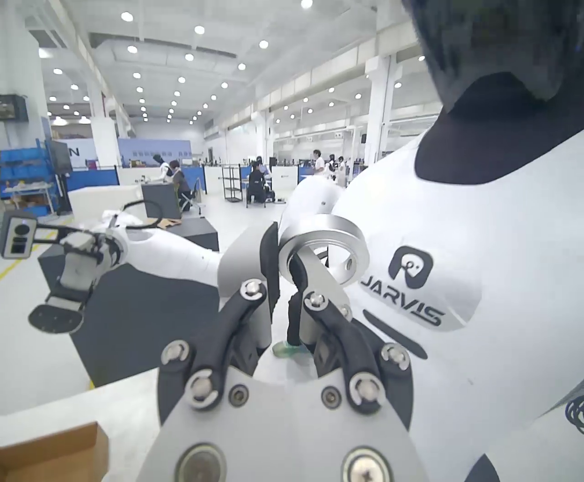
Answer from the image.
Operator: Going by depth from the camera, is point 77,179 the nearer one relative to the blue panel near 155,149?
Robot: yep
